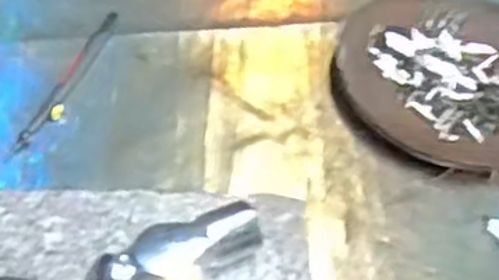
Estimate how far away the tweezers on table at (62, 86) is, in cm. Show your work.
Edge pixels: (118, 15), (17, 153)
Actual size: about 8.7 cm
Size in the image = sqrt((118 - 17)^2 + (153 - 15)^2) = 171 px
Focal length: about 850 px
Distance from the camera = focal length * actual size / size in the image = 850 * 8.7 / 171 = 43.2 cm
